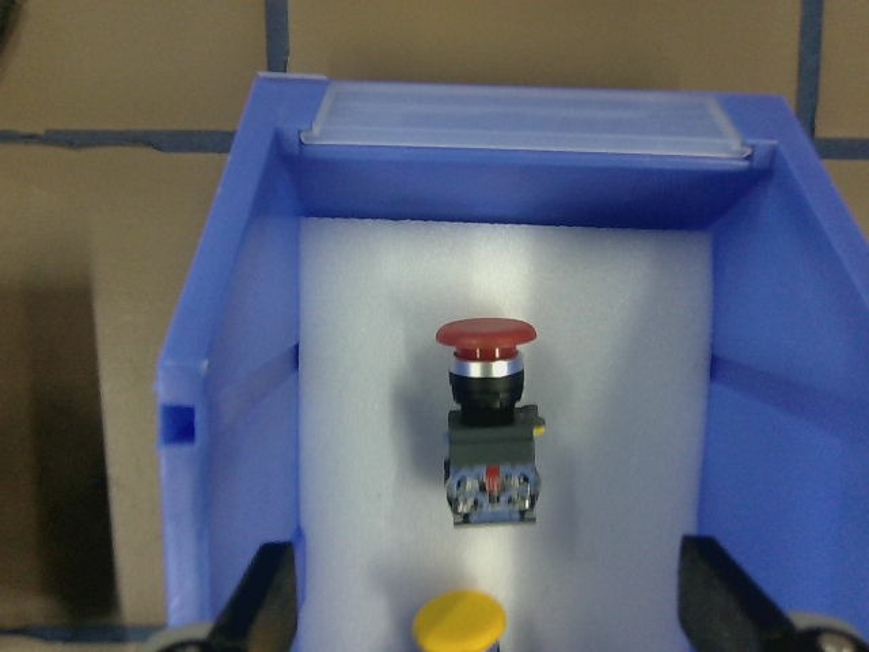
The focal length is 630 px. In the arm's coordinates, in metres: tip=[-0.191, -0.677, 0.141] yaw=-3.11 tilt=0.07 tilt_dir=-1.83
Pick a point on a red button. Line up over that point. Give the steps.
Red button: pixel (484, 338)
Going straight down, the gripper lands at: (464, 468)
Gap right in the image ~ 0.008 m
Gap up in the image ~ 0.050 m
Image right, in the arm's axes = (cos(yaw), sin(yaw)) = (cos(-3.11), sin(-3.11)) = (-1.000, -0.032)
Image up, in the arm's axes = (-sin(yaw), cos(yaw)) = (0.032, -1.000)
Move = gap right * image right + gap up * image up = 0.008 * (-1.000, -0.032) + 0.050 * (0.032, -1.000) = (-0.006, -0.050) m
Goal = tip + move = (-0.191, -0.677) + (-0.006, -0.050) = (-0.197, -0.727) m
Distance to move = sqrt((-0.006)**2 + (-0.050)**2) = 0.050 m
Lined up before moving (within 0.02 m)? 0.050 >= 0.02, so no
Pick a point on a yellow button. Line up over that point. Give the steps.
Yellow button: pixel (463, 621)
Going straight down, the gripper lands at: (464, 468)
Gap right in the image ~ -0.001 m
Gap up in the image ~ -0.067 m
Image right, in the arm's axes = (cos(yaw), sin(yaw)) = (cos(-3.11), sin(-3.11)) = (-1.000, -0.032)
Image up, in the arm's axes = (-sin(yaw), cos(yaw)) = (0.032, -1.000)
Move = gap right * image right + gap up * image up = -0.001 * (-1.000, -0.032) + (-0.067) * (0.032, -1.000) = (-0.001, 0.067) m
Goal = tip + move = (-0.191, -0.677) + (-0.001, 0.067) = (-0.192, -0.610) m
Distance to move = sqrt((-0.001)**2 + 0.067**2) = 0.067 m
Lined up before moving (within 0.02 m)? 0.067 >= 0.02, so no
